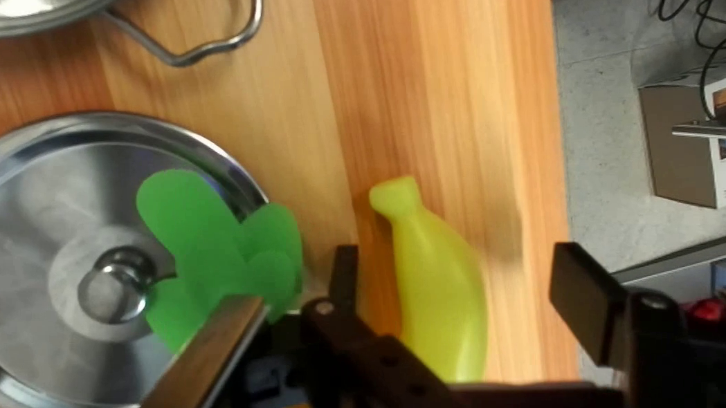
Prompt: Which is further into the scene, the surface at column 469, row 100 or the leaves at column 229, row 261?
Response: Probably the surface at column 469, row 100.

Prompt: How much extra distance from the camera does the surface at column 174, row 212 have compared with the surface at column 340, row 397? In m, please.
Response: Around 0.06 meters deeper.

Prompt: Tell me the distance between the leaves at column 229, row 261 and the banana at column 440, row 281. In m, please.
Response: Roughly 0.06 meters in a straight line.

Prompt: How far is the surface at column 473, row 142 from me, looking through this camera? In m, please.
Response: Its depth is about 0.17 meters.

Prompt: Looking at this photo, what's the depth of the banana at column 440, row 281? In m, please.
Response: Roughly 0.16 meters.

